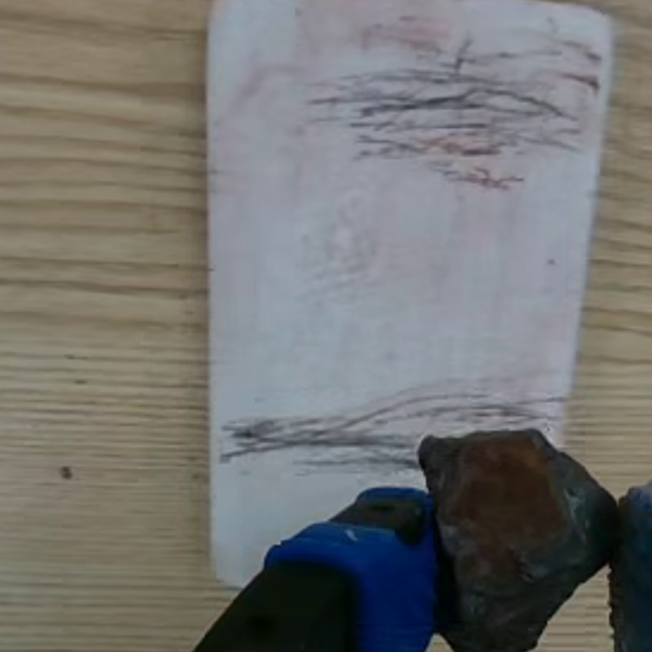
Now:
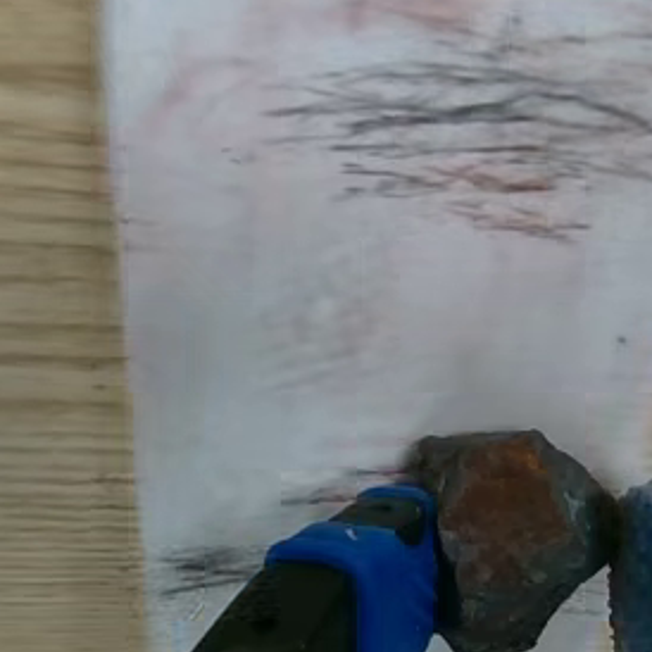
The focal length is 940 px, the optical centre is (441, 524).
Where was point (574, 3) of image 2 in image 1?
[506, 34]
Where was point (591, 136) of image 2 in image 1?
[520, 118]
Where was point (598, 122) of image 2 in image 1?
[524, 109]
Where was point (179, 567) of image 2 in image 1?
[234, 438]
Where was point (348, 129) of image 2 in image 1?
[361, 112]
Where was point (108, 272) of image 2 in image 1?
[200, 224]
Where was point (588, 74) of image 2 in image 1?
[518, 80]
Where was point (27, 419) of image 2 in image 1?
[130, 337]
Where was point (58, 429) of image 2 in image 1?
[151, 345]
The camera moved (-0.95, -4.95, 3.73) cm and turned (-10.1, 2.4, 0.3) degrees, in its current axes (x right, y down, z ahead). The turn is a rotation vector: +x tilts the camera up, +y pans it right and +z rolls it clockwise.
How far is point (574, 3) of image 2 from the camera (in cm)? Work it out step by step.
Match in image 1: (506, 34)
Lens distortion: small
With the camera's turn undone = (506, 34) rotated by (10.1, -2.4, -0.3) degrees = (468, -200)
Parallax in y = -200 − 3 = -203 px
Pixels from centre = -200 − 524 = -724 px
Depth = (focal length × move down − pixels from centre × move ahead) / parallax = (940 × (-4.95) − (-724) × 3.73) / (-203) = (-4653 − (-2700.52)) / (-203) = -1952.48 / (-203) = 9.6 cm
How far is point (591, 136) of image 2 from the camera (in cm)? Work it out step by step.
Match in image 1: (520, 118)
Lens distortion: small
With the camera's turn undone = (520, 118) rotated by (10.1, -2.4, -0.3) degrees = (483, -96)
Parallax in y = -96 − 136 = -232 px
Pixels from centre = -96 − 524 = -620 px
Depth = (focal length × move down − pixels from centre × move ahead) / parallax = (940 × (-4.95) − (-620) × 3.73) / (-232) = (-4653 − (-2312.6)) / (-232) = -2340.4 / (-232) = 10.1 cm
